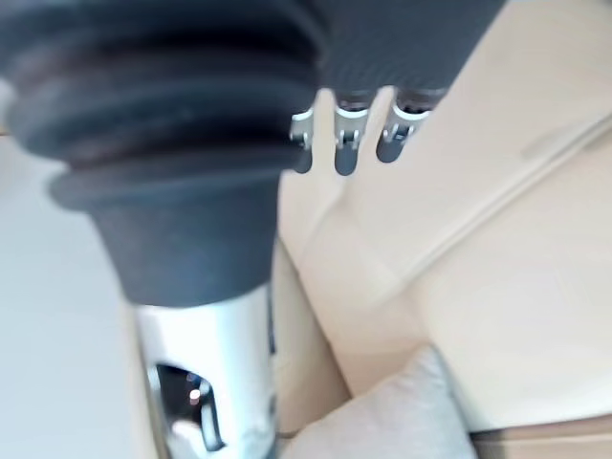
If I drew a straight line from the grey cushion located at (382, 421) to pixel (246, 272), how long would it be? Use millimeters. 372mm
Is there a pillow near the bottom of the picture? Yes, there is a pale pillow near the bottom.
Depth to pixel (240, 248), please. Use millimeters. 66mm
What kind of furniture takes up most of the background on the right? It looks like a beige sofa with smooth upholstery.
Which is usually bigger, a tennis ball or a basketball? A basketball
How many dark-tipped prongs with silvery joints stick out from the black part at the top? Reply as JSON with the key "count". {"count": 3}
